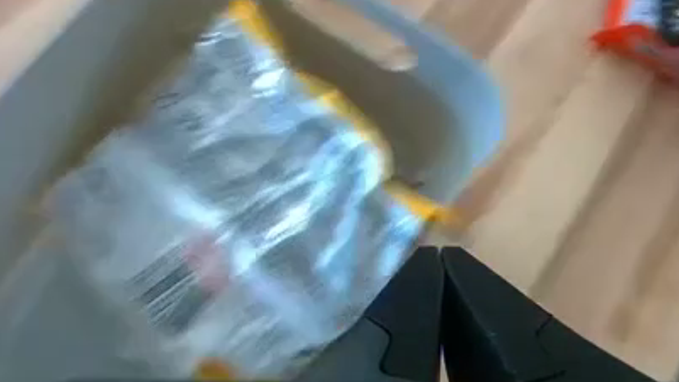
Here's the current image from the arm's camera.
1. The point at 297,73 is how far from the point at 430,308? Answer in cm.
Roughly 13.5 centimeters.
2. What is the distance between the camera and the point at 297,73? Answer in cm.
Roughly 19.6 centimeters.
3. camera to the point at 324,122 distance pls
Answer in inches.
Roughly 7.7 inches.
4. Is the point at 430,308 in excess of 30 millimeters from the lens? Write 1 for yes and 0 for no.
1
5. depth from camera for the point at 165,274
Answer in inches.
Roughly 7.7 inches.
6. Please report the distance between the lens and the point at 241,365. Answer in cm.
Roughly 19.2 centimeters.
